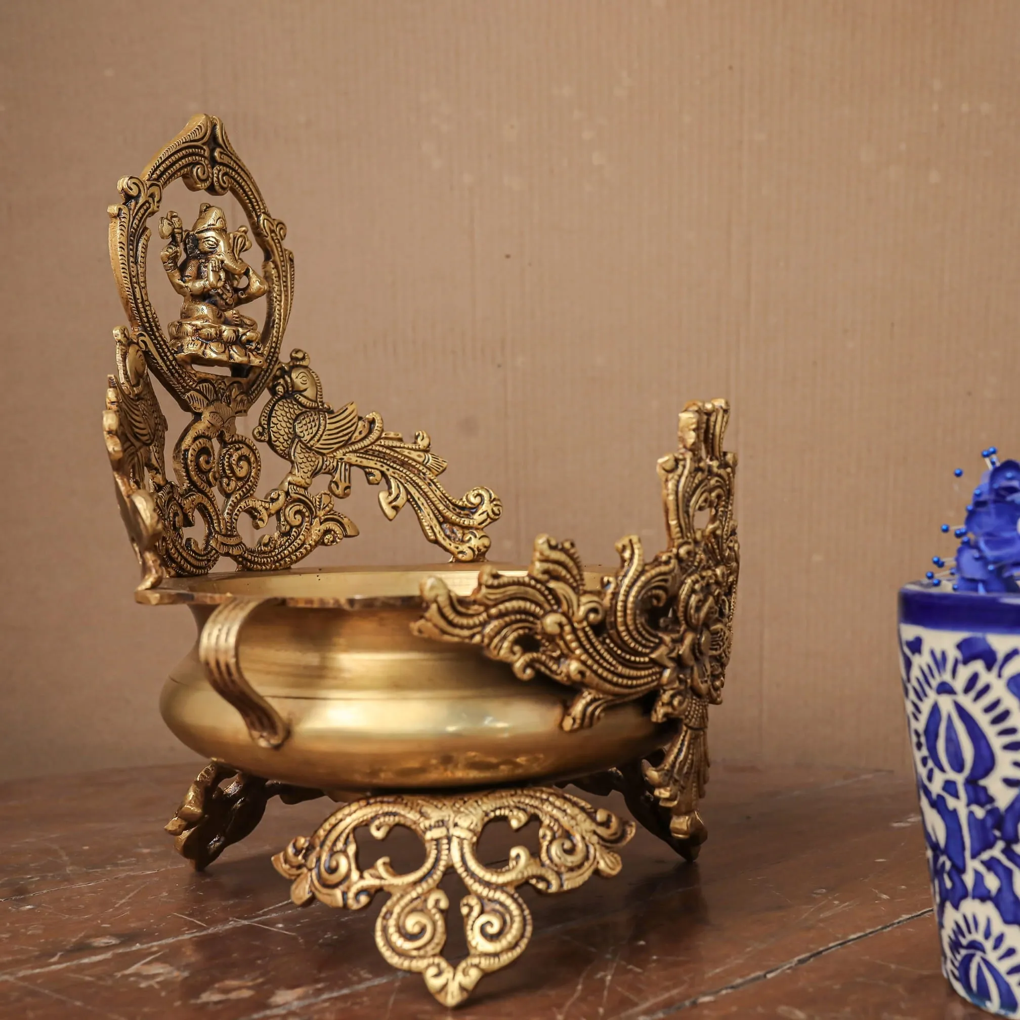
range to the brass foot at column 456, row 851 - 87.3 cm
the bowl belly at column 393, row 709 distance from lens - 87.2 cm
depth to pixel column 230, row 731 - 90.3 cm
pixel column 476, row 713 z distance from camera - 87.2 cm
estimated depth of pixel column 979, row 613 - 78.7 cm
pixel column 1003, row 766 z distance from camera - 79.1 cm
